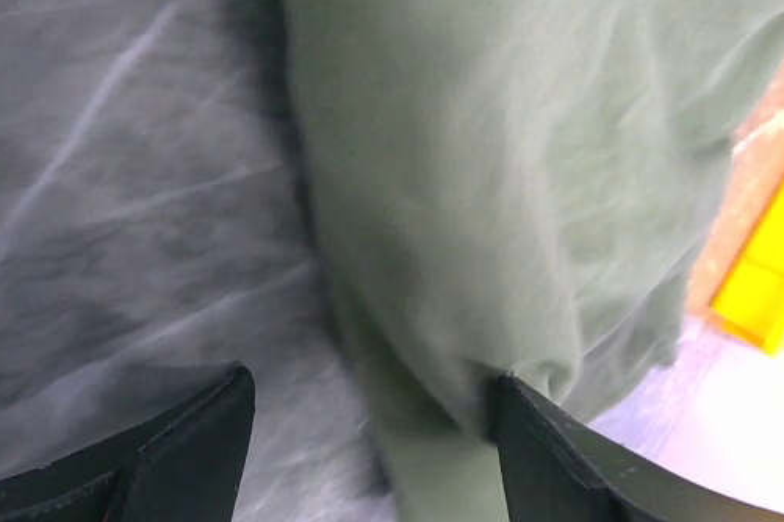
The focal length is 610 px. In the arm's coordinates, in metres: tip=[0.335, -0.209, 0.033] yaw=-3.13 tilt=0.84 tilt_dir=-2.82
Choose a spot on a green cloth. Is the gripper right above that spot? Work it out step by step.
Green cloth: pixel (523, 105)
Going straight down, the gripper lands at: (306, 342)
Offset right in the picture ≈ 0.046 m
Offset up in the picture ≈ 0.058 m
Picture right, in the arm's axes = (cos(yaw), sin(yaw)) = (cos(-3.13), sin(-3.13)) = (-1.000, -0.012)
Picture up, in the arm's axes = (-sin(yaw), cos(yaw)) = (0.012, -1.000)
Move = offset right · picture right + offset up · picture up = 0.046 · (-1.000, -0.012) + 0.058 · (0.012, -1.000) = (-0.045, -0.059) m
Goal = tip + move = (0.335, -0.209) + (-0.045, -0.059) = (0.290, -0.268) m
Length of the move = √((-0.045)² + (-0.059)²) = 0.074 m
Lined up (within 0.02 m)? 0.074 ≥ 0.02, so no
